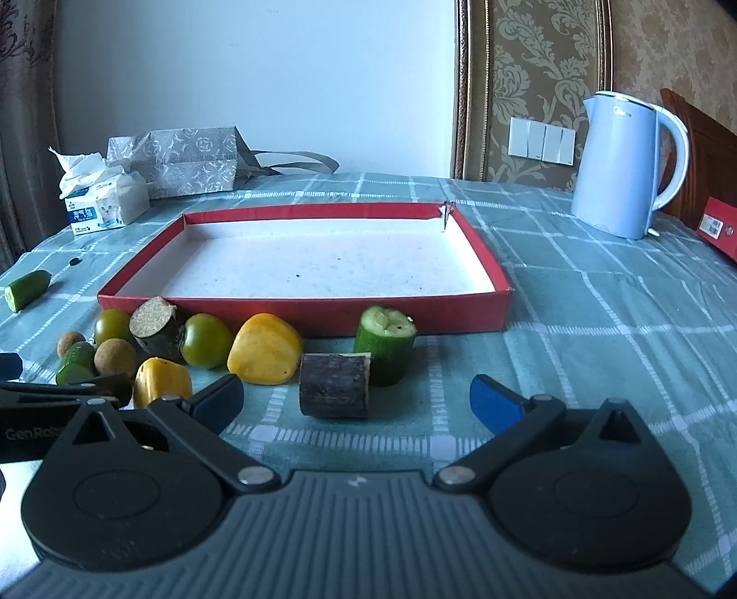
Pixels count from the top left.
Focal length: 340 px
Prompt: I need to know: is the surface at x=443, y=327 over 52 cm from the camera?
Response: No

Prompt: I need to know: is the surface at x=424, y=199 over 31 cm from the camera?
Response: Yes

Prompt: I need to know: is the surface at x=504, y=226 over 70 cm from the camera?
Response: No

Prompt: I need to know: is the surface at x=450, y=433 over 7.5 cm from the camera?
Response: Yes

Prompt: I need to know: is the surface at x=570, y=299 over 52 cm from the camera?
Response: No

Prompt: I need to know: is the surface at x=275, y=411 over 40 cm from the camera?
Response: No

